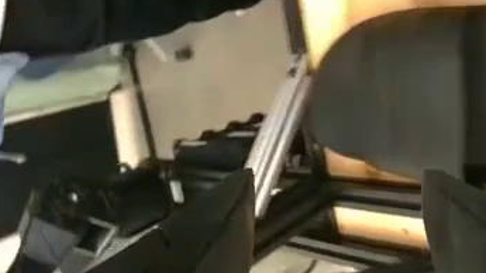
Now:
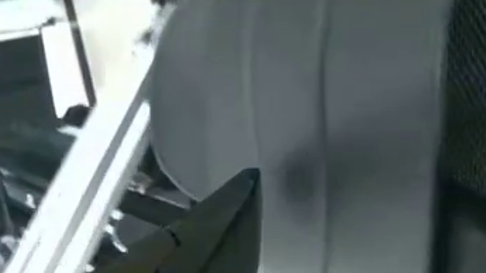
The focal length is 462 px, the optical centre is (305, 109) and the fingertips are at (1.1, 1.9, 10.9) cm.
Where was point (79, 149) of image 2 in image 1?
[262, 136]
